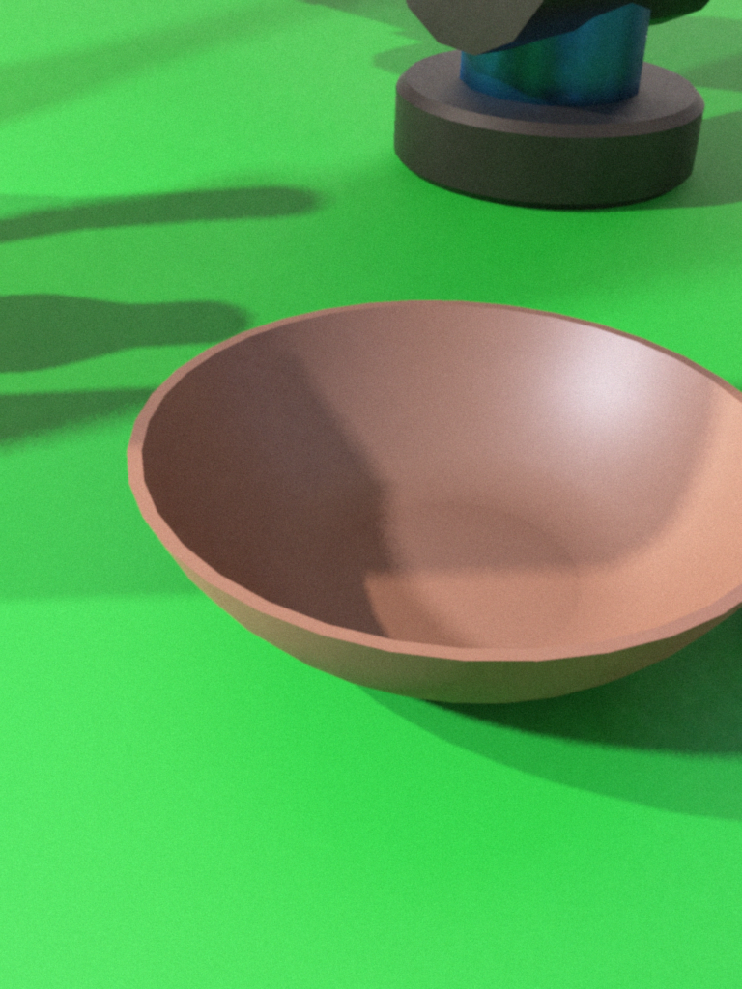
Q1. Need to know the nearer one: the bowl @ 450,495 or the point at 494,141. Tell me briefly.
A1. Closer: the bowl @ 450,495

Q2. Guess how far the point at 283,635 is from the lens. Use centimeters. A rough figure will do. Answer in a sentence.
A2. I'd estimate 21 cm.

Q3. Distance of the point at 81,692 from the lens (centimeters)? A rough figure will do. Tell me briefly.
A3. Looks like 25 cm.

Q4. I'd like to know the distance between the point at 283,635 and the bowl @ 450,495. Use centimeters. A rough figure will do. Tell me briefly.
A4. 10 cm

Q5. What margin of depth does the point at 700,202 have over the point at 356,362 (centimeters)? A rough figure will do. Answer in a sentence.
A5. The gap is 19 cm.

